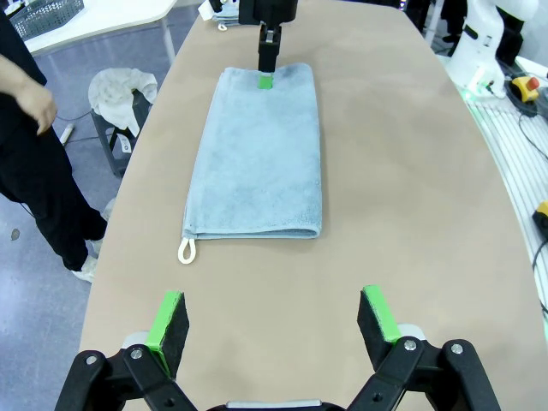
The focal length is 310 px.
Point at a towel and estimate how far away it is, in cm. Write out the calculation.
Location: (258, 157)
Endpoints: (194, 163), (320, 163)
Span in pixels = 320 - 194 = 126 px
Real span ≈ 17.8 cm
Distance = focal length × real span / span in pixels = 310 × 17.8 / 126 = 43.8 cm
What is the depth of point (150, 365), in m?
0.08
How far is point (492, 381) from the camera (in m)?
0.26
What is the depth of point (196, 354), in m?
0.30
